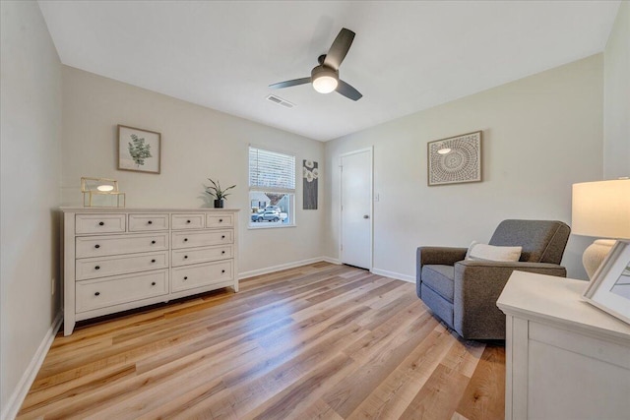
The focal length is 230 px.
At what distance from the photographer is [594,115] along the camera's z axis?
2.06 metres

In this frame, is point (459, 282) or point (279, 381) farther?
point (459, 282)

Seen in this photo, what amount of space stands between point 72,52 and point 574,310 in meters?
3.68

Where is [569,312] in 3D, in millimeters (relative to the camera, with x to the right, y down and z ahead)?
(851, 342, 774)

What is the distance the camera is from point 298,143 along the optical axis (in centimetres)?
419

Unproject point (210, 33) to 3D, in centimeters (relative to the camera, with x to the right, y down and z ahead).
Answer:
(-82, -138, 182)

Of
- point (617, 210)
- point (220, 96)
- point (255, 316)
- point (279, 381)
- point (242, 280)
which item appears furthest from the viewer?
point (242, 280)

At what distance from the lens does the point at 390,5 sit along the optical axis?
5.10 ft

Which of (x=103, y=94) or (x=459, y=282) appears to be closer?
(x=459, y=282)

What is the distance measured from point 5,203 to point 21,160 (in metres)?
0.35

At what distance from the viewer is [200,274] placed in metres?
2.62

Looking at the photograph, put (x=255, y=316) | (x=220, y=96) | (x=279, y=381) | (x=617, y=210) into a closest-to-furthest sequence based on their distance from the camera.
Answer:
(x=617, y=210) < (x=279, y=381) < (x=255, y=316) < (x=220, y=96)

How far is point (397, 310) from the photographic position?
2365 millimetres

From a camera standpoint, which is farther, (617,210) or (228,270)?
(228,270)

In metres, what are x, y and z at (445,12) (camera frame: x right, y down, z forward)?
(0.90, -1.37, 1.61)

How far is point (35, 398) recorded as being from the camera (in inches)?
49.6

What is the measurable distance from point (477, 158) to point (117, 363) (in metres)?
3.77

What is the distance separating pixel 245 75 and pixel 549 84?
301cm

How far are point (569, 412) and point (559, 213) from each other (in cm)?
221

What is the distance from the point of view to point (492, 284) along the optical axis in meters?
1.70

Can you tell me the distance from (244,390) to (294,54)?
8.28 feet

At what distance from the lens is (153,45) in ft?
6.35

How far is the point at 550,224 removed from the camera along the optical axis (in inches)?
75.2
